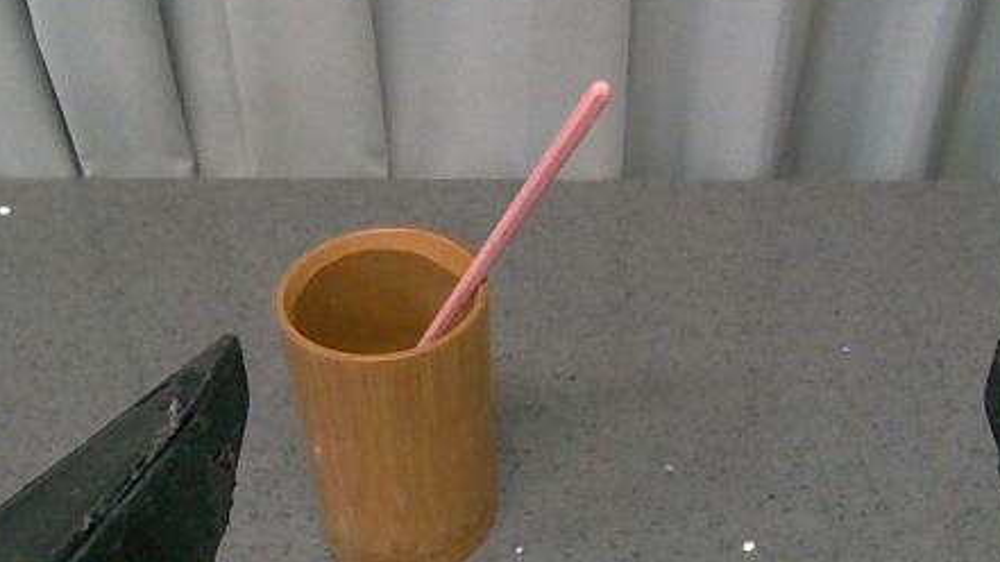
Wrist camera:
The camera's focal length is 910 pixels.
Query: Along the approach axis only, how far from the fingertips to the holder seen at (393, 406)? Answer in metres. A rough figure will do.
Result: Around 0.16 m forward.
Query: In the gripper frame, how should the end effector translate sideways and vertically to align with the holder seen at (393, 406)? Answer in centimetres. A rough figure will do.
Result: Shift 6 cm left and 17 cm down.
